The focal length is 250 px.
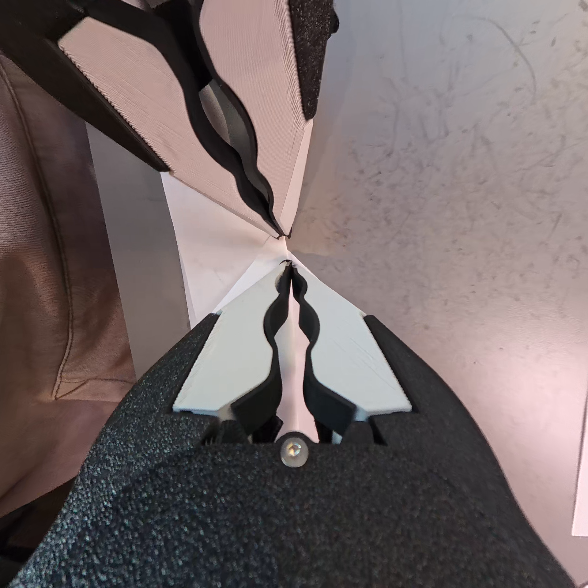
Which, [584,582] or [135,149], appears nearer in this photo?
[135,149]

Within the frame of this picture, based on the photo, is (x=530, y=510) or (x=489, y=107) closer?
(x=489, y=107)

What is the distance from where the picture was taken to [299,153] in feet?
0.322

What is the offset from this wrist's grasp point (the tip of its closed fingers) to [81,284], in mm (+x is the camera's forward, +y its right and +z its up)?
(33, -160, -7)

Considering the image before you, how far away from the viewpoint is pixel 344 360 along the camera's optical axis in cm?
7.8

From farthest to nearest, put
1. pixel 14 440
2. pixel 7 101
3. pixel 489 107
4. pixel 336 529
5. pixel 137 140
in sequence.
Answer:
1. pixel 14 440
2. pixel 7 101
3. pixel 489 107
4. pixel 137 140
5. pixel 336 529

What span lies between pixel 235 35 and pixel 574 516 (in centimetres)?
31.4

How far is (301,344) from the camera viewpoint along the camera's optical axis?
16.3 cm

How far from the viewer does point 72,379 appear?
199mm

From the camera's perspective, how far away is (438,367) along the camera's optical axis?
156 mm

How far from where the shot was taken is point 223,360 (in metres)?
0.077

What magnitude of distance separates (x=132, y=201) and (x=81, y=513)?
16.2cm

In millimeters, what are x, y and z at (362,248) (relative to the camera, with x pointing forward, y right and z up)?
(147, 41, 27)

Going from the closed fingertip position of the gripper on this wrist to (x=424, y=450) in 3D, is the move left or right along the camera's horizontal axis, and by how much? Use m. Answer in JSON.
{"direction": "right", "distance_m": 0.029}

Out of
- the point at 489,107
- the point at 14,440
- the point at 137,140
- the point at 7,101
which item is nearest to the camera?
the point at 137,140

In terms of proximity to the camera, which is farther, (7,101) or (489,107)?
(7,101)

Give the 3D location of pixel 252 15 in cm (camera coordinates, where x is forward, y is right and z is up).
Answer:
(6.4, -1.1, 7.3)

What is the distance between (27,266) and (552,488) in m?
0.371

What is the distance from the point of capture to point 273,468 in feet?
0.162

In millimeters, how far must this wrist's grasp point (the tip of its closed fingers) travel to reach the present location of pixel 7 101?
211

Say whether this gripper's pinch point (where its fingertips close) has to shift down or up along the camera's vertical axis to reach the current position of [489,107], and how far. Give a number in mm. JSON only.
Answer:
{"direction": "up", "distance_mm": 80}

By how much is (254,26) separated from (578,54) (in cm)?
15.8

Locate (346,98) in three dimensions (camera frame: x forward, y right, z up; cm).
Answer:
(13.1, 2.8, 10.4)

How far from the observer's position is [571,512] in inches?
6.46

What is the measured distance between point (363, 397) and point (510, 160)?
0.148 meters

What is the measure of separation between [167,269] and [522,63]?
0.221 meters

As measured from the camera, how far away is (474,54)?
0.397ft
